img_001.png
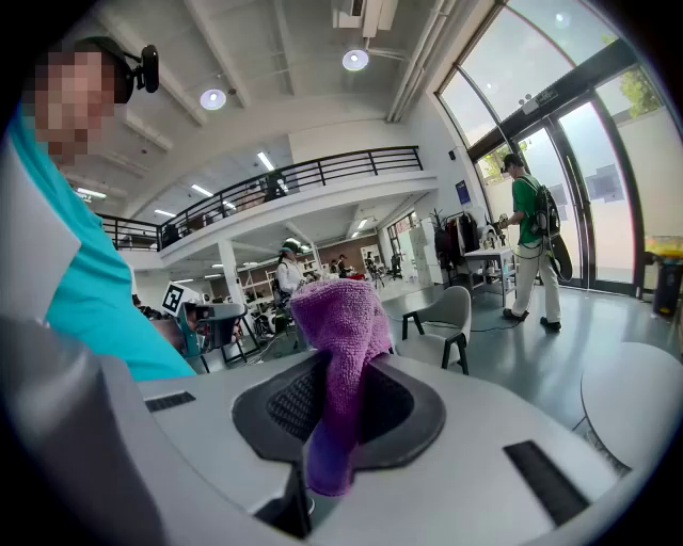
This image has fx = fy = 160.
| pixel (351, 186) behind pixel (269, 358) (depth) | 3ft |
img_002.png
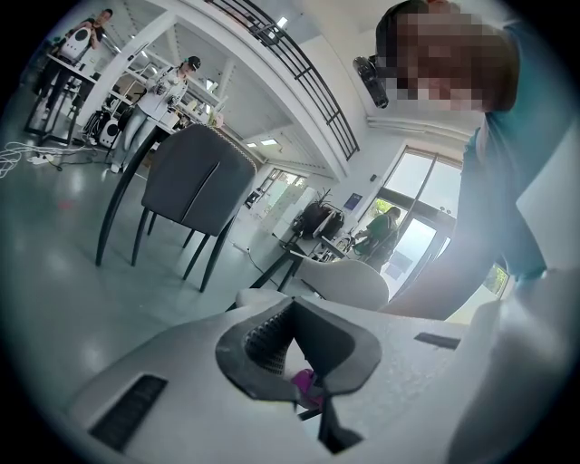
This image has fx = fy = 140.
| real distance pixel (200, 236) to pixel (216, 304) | 3ft |
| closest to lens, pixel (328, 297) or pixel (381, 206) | pixel (328, 297) |
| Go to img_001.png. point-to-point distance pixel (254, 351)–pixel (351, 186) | 13ft |
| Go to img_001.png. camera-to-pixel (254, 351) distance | 8ft |
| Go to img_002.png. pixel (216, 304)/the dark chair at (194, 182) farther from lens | pixel (216, 304) |
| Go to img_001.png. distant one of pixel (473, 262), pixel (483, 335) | pixel (473, 262) |
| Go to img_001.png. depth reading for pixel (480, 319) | 5ft |
